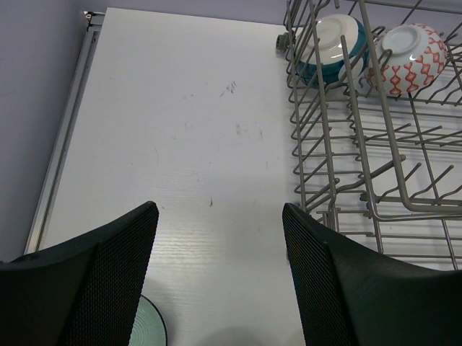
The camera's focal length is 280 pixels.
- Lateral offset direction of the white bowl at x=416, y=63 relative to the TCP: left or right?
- right
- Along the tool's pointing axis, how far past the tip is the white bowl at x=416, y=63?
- 31.2 cm
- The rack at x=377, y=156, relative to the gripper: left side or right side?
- right
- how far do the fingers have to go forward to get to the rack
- 24.2 cm
